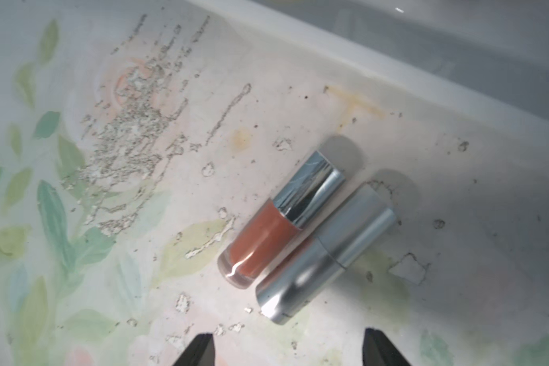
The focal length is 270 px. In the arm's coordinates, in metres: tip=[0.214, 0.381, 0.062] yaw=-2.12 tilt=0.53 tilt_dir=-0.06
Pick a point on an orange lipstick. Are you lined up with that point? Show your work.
Orange lipstick: at (259, 244)
Spot straight below the gripper: (301, 306)
Offset right in the image ≈ -0.020 m
Offset up in the image ≈ 0.027 m
Image right, in the arm's axes = (cos(yaw), sin(yaw)) = (cos(-2.12), sin(-2.12)) = (-0.522, -0.853)
Image up, in the arm's axes = (-sin(yaw), cos(yaw)) = (0.853, -0.522)
Move = offset right × image right + offset up × image up = -0.020 × (-0.522, -0.853) + 0.027 × (0.853, -0.522) = (0.033, 0.003) m
Target = tip + move = (0.214, 0.381) + (0.033, 0.003) = (0.247, 0.384) m
Distance to move = √(0.033² + 0.003²) = 0.033 m
Lined up (within 0.02 m)? 0.033 ≥ 0.02, so no
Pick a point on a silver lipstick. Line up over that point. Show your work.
Silver lipstick: at (326, 257)
Spot straight below the gripper: (301, 306)
Offset right in the image ≈ 0.011 m
Offset up in the image ≈ 0.022 m
Image right, in the arm's axes = (cos(yaw), sin(yaw)) = (cos(-2.12), sin(-2.12)) = (-0.522, -0.853)
Image up, in the arm's axes = (-sin(yaw), cos(yaw)) = (0.853, -0.522)
Move = offset right × image right + offset up × image up = 0.011 × (-0.522, -0.853) + 0.022 × (0.853, -0.522) = (0.013, -0.021) m
Target = tip + move = (0.214, 0.381) + (0.013, -0.021) = (0.227, 0.360) m
Distance to move = √(0.013² + (-0.021)²) = 0.025 m
Already lined up (within 0.02 m)? 0.025 ≥ 0.02, so no
